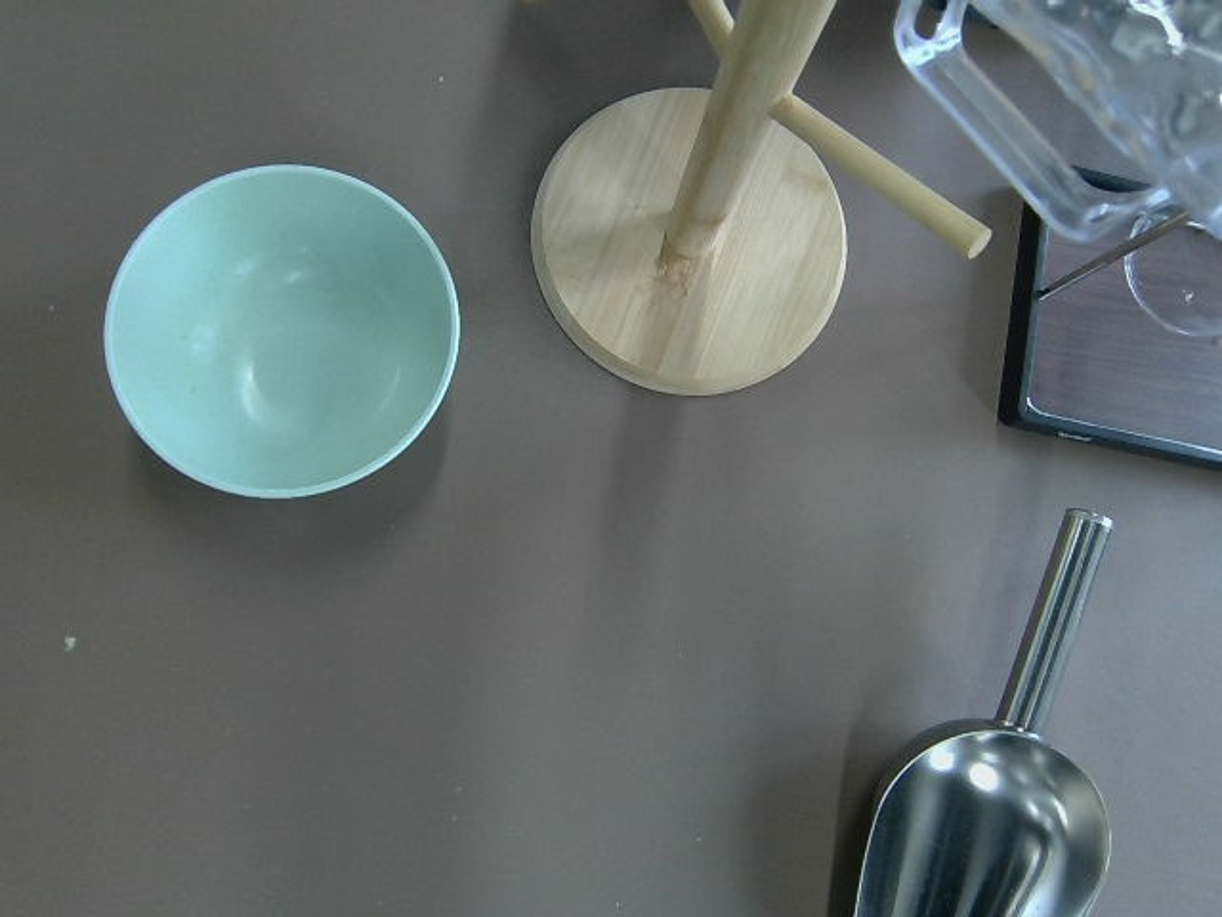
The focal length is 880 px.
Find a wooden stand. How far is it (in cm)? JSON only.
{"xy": [690, 220], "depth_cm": 37.5}
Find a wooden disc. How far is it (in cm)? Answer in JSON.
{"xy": [715, 329], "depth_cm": 40.7}
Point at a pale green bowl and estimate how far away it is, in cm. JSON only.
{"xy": [281, 333], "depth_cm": 38.9}
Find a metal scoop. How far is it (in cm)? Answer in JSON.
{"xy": [990, 822], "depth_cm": 36.0}
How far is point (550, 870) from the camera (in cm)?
37.5
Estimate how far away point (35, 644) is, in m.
0.371
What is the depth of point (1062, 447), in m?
0.427
